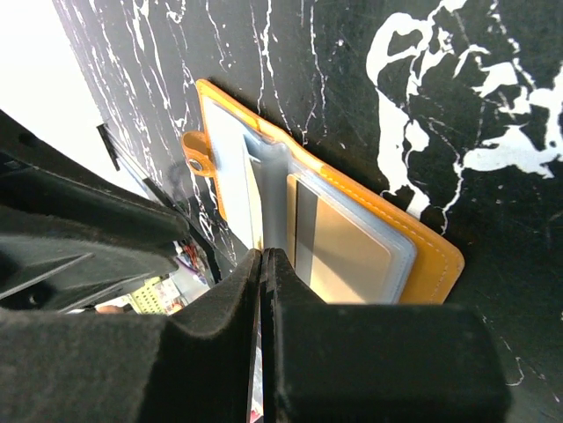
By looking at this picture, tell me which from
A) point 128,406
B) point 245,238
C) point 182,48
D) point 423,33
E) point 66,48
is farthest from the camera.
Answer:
point 66,48

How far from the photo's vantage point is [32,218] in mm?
138

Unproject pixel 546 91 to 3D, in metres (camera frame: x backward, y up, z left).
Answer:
(-0.067, 0.024, -0.052)

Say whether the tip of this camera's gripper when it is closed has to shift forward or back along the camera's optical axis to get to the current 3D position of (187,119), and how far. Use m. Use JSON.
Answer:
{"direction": "forward", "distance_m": 0.088}

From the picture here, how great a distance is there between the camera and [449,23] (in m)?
0.075

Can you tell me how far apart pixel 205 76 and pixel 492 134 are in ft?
0.490

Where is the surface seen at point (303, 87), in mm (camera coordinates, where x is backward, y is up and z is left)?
(-125, 46, -8)

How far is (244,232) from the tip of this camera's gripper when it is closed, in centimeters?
7.4

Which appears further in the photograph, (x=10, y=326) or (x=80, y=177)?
(x=80, y=177)

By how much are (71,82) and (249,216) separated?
520 millimetres

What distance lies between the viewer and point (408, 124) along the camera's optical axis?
9.6 cm

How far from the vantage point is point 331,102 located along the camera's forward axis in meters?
0.116

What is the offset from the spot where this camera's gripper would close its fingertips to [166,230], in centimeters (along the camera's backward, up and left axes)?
(-1.9, 0.9, 4.8)

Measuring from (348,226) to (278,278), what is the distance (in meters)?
0.036

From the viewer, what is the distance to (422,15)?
0.259ft

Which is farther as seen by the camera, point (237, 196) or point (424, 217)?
point (237, 196)

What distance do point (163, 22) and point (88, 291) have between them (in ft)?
0.500

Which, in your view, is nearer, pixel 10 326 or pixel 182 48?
pixel 10 326

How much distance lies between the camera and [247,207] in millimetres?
196

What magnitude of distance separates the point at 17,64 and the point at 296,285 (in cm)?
61.1

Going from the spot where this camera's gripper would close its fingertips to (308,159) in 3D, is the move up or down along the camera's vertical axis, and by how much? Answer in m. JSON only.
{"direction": "up", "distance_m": 0.038}

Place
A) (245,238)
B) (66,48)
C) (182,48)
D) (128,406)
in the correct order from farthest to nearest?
(66,48) > (245,238) > (182,48) > (128,406)

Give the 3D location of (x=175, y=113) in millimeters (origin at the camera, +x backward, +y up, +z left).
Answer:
(-254, 75, 79)

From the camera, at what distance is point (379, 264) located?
12.0 centimetres

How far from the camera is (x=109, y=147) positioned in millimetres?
643

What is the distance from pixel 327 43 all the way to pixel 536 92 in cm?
6.0

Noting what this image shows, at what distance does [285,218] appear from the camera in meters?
0.165
